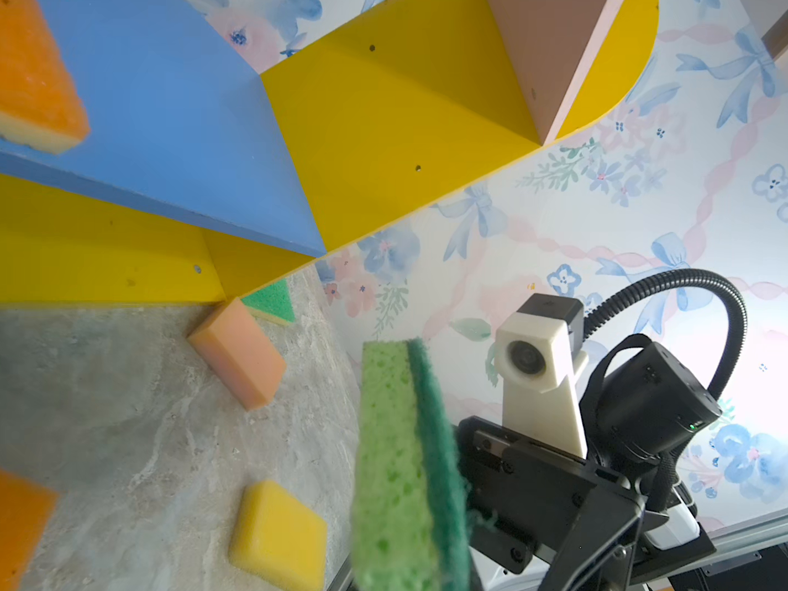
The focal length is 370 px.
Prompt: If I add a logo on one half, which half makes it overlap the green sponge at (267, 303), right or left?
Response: Left.

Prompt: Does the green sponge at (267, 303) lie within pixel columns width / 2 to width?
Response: No.

